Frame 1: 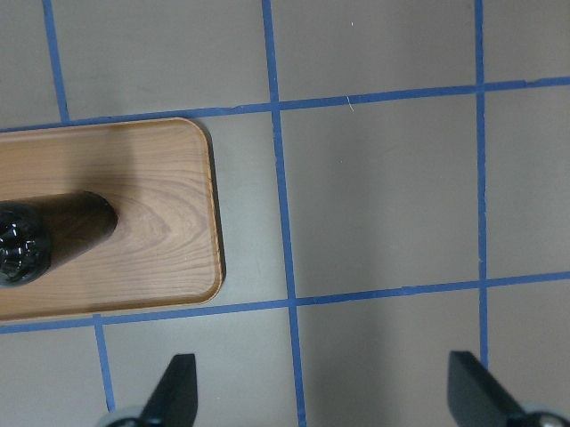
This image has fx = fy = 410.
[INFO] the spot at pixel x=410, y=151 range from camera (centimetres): 49.5
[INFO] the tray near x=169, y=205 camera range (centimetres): 49.4
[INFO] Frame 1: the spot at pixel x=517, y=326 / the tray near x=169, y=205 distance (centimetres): 46.6
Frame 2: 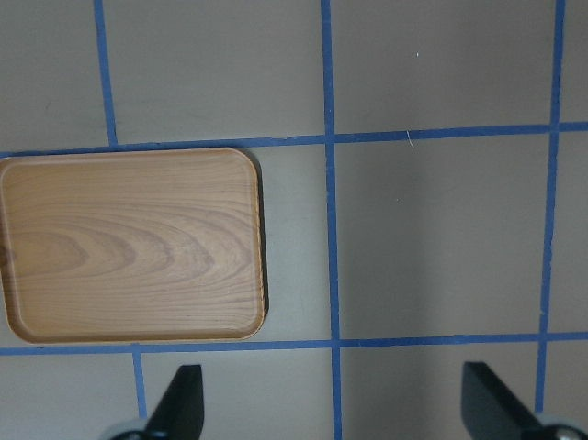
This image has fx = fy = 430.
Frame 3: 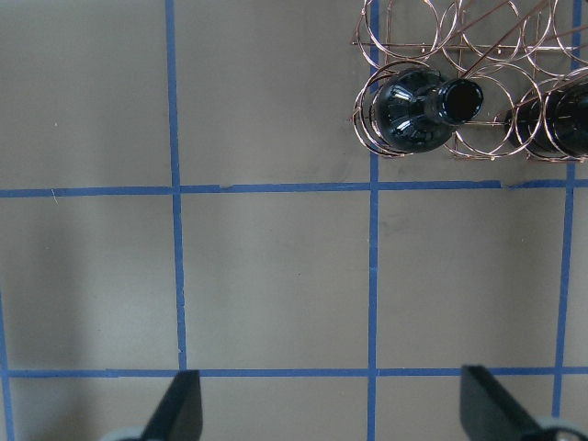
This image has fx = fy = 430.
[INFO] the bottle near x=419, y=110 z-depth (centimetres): 32.9
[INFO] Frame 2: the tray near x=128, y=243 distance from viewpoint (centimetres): 49.8
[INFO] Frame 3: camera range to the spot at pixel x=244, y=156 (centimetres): 52.6
